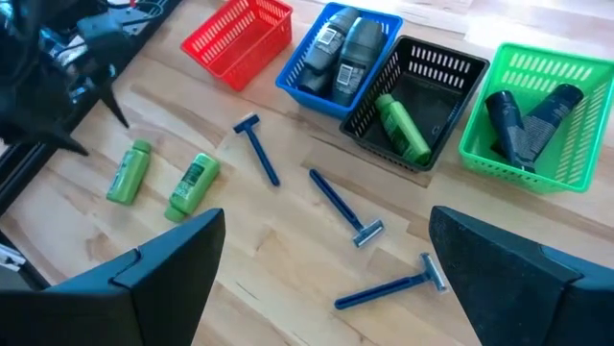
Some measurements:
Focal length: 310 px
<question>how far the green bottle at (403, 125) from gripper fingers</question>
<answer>The separation between the fingertips and the green bottle at (403, 125) measures 11.0 inches.</answer>
